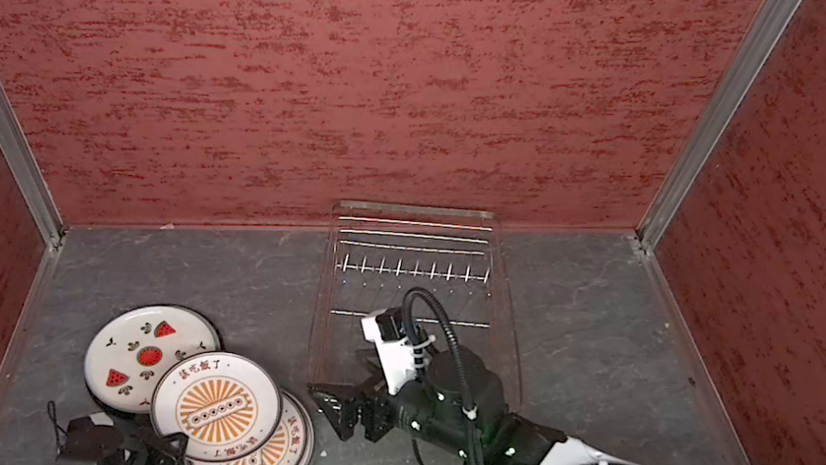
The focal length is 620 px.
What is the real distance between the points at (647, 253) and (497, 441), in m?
0.842
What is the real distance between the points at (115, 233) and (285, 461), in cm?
61.2
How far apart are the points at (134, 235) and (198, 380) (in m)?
0.452
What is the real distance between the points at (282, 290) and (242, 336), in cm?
12.5
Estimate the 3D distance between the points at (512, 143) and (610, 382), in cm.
44.8
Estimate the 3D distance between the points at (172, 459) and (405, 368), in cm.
28.9
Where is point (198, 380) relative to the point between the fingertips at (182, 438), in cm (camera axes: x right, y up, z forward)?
0.9, 6.8, 6.7
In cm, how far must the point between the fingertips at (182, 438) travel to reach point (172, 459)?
11.4
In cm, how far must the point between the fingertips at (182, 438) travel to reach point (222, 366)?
12.7
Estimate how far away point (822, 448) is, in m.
0.850
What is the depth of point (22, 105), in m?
1.067
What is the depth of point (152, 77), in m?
1.021
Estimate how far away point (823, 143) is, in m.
0.858
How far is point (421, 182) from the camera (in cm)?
118.7
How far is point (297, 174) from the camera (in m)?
1.167
